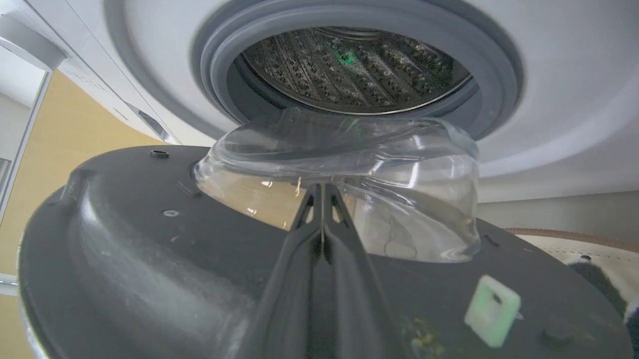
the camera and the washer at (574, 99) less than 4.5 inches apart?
No.

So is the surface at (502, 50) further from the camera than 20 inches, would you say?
No.

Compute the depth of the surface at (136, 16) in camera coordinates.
6.7 inches.

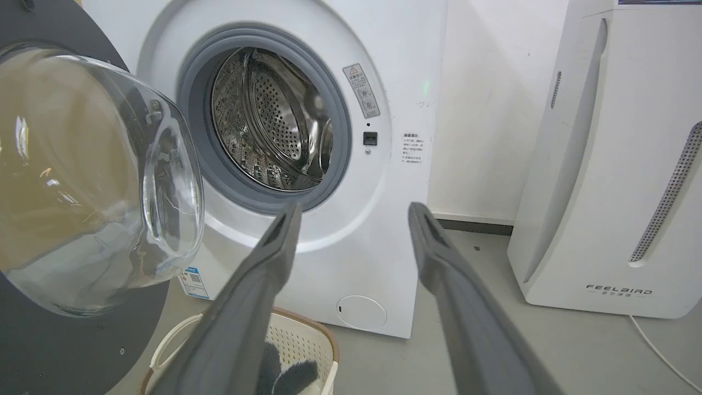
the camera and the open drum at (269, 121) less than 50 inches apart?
Yes.

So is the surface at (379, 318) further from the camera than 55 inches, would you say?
No.

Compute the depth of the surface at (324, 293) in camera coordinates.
23.7 inches.

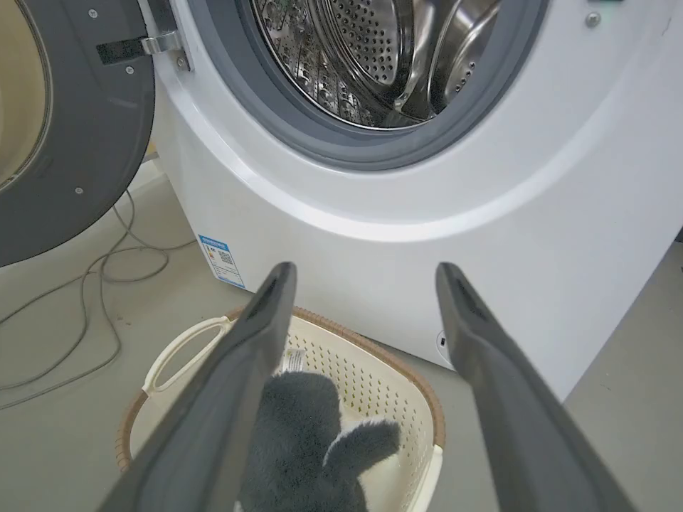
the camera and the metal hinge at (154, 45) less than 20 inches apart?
Yes.

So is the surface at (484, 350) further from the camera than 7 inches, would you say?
No.

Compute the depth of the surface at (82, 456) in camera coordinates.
19.5 inches.

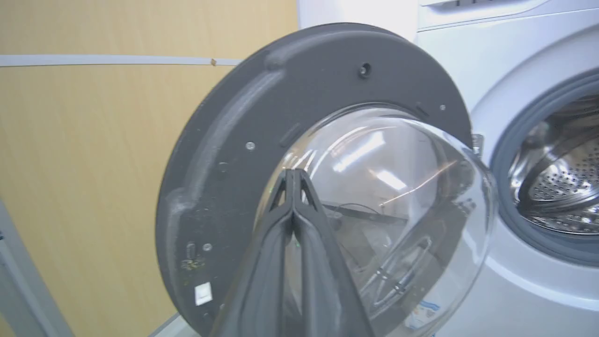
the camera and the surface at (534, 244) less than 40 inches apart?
Yes.

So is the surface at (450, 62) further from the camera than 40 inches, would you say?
No.

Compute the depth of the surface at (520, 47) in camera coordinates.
12.9 inches.

